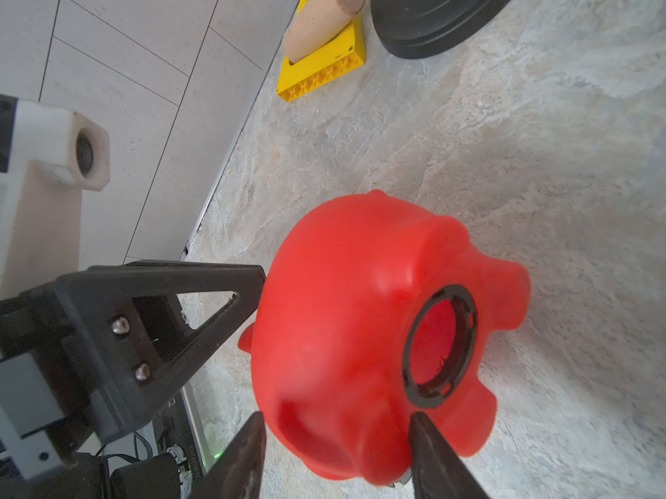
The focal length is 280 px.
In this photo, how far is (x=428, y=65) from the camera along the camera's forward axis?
20.6cm

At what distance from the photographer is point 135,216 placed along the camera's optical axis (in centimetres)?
44.4

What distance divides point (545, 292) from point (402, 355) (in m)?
0.10

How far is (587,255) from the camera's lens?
0.13 meters

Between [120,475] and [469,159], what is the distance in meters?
0.40

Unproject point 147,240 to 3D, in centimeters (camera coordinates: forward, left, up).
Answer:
(47.2, 30.9, 1.3)

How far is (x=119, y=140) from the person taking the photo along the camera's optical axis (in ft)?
1.26

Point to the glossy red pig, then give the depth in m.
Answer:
(339, 323), 0.079 m

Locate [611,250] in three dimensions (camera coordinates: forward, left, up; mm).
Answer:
(126, -127, -1)

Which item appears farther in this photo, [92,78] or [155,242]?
[155,242]

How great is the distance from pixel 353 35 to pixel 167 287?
0.23 metres

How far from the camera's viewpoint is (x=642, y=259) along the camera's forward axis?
11.9 cm

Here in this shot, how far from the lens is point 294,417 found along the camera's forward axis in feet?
0.28

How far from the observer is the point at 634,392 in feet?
0.37

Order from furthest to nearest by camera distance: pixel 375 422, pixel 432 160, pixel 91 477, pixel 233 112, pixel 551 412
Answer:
pixel 233 112 → pixel 91 477 → pixel 432 160 → pixel 551 412 → pixel 375 422

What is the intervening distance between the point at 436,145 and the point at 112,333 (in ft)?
0.67

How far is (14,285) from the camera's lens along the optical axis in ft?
0.40

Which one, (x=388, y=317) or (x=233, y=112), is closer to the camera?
(x=388, y=317)
